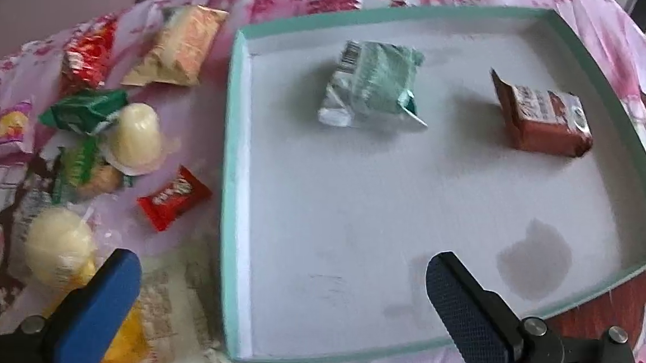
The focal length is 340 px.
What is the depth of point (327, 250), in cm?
18.9
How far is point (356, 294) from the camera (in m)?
0.174
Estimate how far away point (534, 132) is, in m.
0.176
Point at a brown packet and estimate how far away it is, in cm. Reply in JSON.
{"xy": [543, 121], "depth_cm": 17.5}
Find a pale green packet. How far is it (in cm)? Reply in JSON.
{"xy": [373, 88], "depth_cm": 20.5}
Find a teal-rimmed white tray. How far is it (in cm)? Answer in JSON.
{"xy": [232, 183], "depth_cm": 19.6}
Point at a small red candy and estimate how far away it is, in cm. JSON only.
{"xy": [174, 198], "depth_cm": 20.9}
